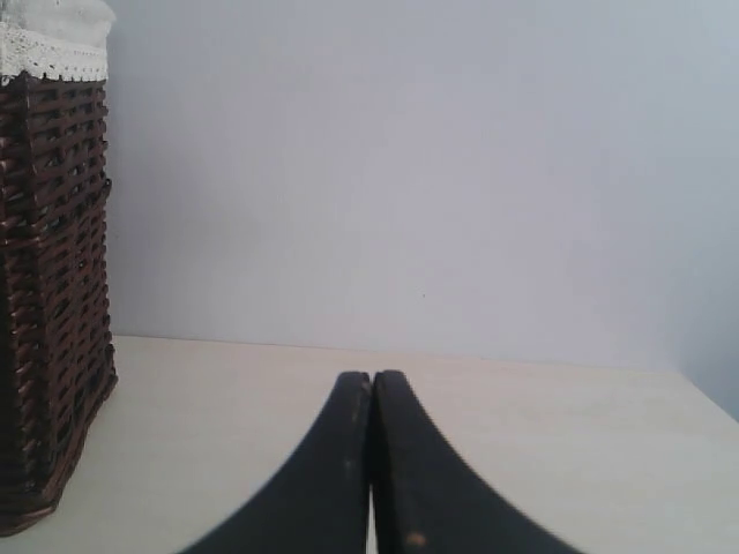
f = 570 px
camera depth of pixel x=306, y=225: 24.9 in
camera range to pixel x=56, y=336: 16.4 in
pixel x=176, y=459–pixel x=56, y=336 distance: 5.6 in
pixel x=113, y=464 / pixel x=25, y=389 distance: 4.6 in
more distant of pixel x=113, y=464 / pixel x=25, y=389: pixel x=113, y=464
